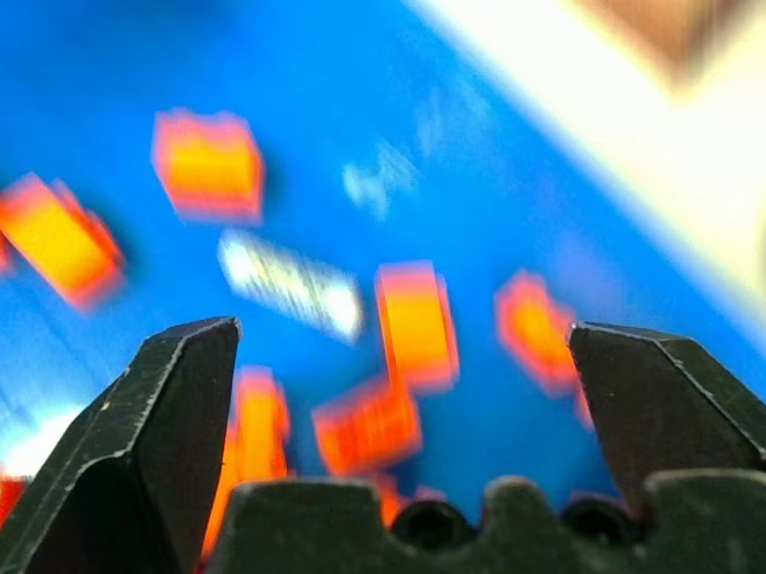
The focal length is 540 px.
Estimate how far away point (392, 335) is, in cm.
18.3
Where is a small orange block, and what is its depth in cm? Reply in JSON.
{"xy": [411, 294], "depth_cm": 18.9}
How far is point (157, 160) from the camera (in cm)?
19.7
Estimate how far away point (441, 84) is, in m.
0.224
